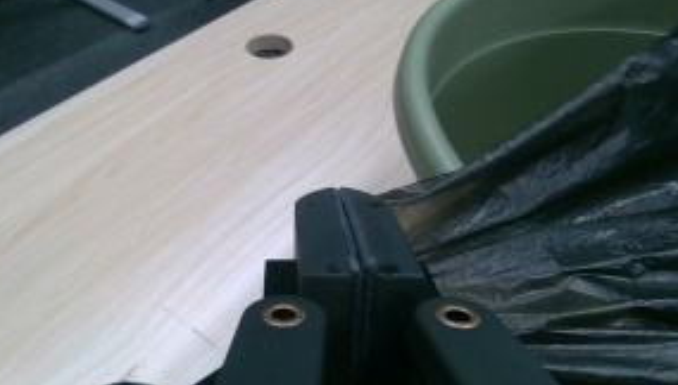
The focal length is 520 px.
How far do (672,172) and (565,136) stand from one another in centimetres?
2.5

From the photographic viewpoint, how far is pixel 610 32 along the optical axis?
246mm

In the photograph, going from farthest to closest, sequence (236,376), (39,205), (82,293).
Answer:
1. (39,205)
2. (82,293)
3. (236,376)

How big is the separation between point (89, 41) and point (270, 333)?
199.7 centimetres

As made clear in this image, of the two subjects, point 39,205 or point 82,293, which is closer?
point 82,293

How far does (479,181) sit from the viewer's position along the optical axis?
0.415ft

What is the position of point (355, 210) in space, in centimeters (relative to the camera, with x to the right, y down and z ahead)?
(0.3, 0.4, 11.2)

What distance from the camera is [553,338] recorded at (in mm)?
100

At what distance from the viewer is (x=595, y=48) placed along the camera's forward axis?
0.248 m

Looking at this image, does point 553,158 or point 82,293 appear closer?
point 553,158

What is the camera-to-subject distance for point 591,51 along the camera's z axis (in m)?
0.248

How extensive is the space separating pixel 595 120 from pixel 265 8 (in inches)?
20.85

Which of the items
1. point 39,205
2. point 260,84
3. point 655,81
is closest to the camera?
point 655,81

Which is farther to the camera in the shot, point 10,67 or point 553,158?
point 10,67

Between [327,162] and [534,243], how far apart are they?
1.015 feet

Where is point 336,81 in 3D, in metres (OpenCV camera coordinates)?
(-0.003, -0.106, 0.499)

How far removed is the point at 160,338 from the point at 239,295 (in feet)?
0.179

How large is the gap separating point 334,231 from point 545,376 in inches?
1.77

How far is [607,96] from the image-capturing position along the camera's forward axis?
0.416ft

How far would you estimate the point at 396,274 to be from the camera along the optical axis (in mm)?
82

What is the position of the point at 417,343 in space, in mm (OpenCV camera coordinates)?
(11, 21, 72)

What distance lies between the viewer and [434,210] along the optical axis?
127 millimetres

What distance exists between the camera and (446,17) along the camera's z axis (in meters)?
0.195
